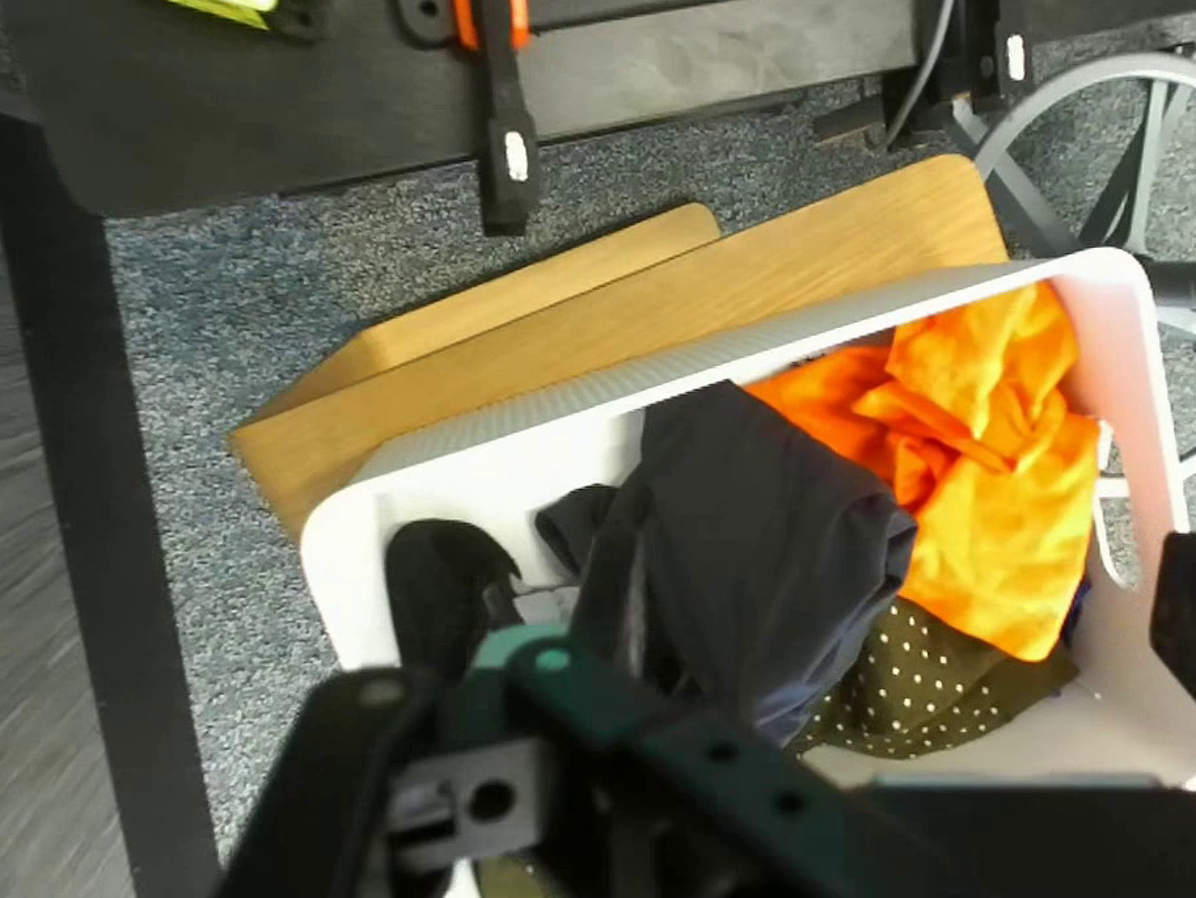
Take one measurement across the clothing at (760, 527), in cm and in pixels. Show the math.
Real span ≈ 12.9 cm
Opposite edges: (658, 633), (832, 453)
Span in the image = √((832 - 658)² + (633 - 453)²) = 250 px
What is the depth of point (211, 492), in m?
1.160
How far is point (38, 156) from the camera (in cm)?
92.8
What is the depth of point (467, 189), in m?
1.194
